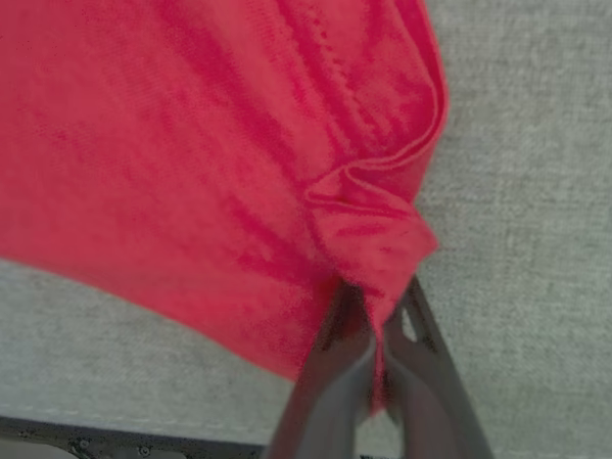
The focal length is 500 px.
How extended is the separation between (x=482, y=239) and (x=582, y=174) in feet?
0.070

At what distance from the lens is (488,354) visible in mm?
101

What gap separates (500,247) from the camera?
0.093 meters

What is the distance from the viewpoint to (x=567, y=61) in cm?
8.0

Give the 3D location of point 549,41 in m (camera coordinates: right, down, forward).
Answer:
(0.040, -0.031, 0.079)

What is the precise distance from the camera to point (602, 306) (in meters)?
0.093

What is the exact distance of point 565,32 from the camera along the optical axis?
0.257ft

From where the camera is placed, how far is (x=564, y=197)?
8.8cm

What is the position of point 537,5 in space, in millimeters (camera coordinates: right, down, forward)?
(38, -37, 78)

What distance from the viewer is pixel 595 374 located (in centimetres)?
9.8

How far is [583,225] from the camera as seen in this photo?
0.290ft
